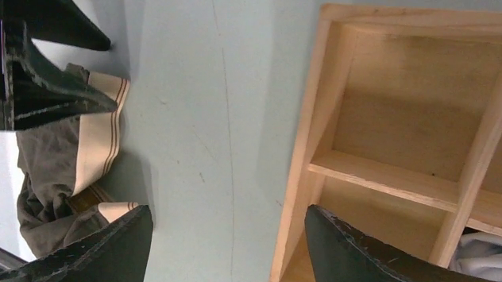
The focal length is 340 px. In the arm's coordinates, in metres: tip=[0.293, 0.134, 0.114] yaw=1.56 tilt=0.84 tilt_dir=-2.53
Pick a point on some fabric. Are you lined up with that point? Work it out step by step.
Fabric: at (492, 258)
Going straight down, the gripper lands at: (310, 170)
Offset right in the picture ≈ 0.099 m
Offset up in the picture ≈ -0.016 m
Picture right, in the arm's axes = (cos(yaw), sin(yaw)) = (cos(1.56), sin(1.56)) = (0.011, 1.000)
Picture up, in the arm's axes = (-sin(yaw), cos(yaw)) = (-1.000, 0.011)
Move = offset right × picture right + offset up × picture up = 0.099 × (0.011, 1.000) + (-0.016) × (-1.000, 0.011) = (0.017, 0.099) m
Goal = tip + move = (0.293, 0.134) + (0.017, 0.099) = (0.310, 0.233) m
Distance to move = √(0.017² + 0.099²) = 0.100 m
Lined up (within 0.02 m)? 0.100 ≥ 0.02, so no
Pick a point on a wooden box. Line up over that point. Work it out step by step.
Wooden box: at (429, 151)
Going straight down, the gripper lands at: (310, 170)
Offset right in the picture ≈ 0.069 m
Offset up in the picture ≈ 0.020 m
Picture right, in the arm's axes = (cos(yaw), sin(yaw)) = (cos(1.56), sin(1.56)) = (0.011, 1.000)
Picture up, in the arm's axes = (-sin(yaw), cos(yaw)) = (-1.000, 0.011)
Move = offset right × picture right + offset up × picture up = 0.069 × (0.011, 1.000) + 0.020 × (-1.000, 0.011) = (-0.019, 0.069) m
Goal = tip + move = (0.293, 0.134) + (-0.019, 0.069) = (0.274, 0.203) m
Distance to move = √((-0.019)² + 0.069²) = 0.072 m
Lined up before moving (within 0.02 m)? 0.072 ≥ 0.02, so no
